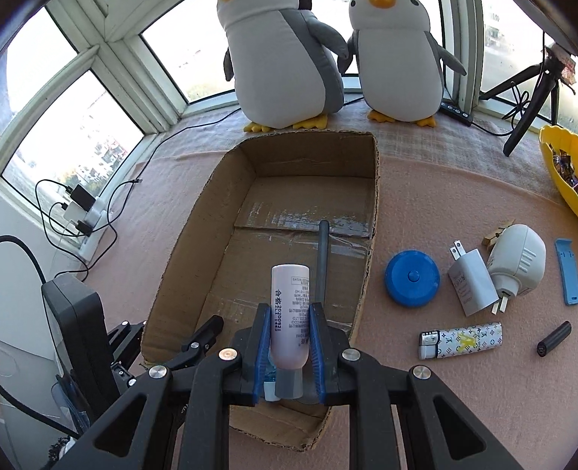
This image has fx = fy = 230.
[request] In this picture, how far from the camera is the surface at (144, 303)? Measure in inches. A rough figure will do.
[reply] around 11 inches
[request] From where this photo was taken, how far away is the surface at (422, 269)? Measure in inches. A rough figure will do.
[reply] around 7 inches
[request] For this image, determine the depth of the surface at (108, 253). Measure in inches. A rough figure will do.
[reply] around 14 inches
[request] Judge whether the surface at (106, 356) lies more than 2 inches away from the camera.
[reply] yes
[request] Tell me which of the surface at (307, 445) and the surface at (265, 157) sits nearer to the lens.
[reply] the surface at (307, 445)
[request] How far from the camera would you say the surface at (232, 107) is? Measure in inches. A rough figure will do.
[reply] around 19 inches
